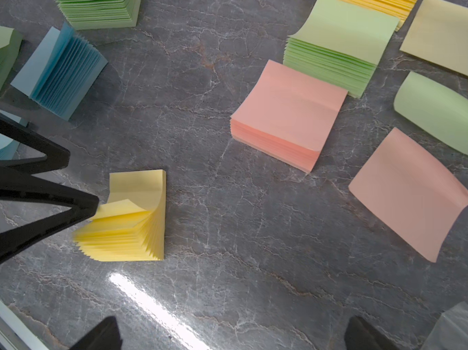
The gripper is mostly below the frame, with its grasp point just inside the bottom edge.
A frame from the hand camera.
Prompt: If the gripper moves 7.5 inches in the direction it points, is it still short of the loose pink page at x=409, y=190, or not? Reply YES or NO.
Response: NO.

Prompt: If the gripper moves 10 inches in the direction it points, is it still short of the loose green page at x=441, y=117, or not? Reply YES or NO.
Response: NO.

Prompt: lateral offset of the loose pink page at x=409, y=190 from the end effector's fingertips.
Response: Right 14 centimeters.

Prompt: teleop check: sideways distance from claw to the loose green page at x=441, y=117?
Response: Right 17 centimeters.

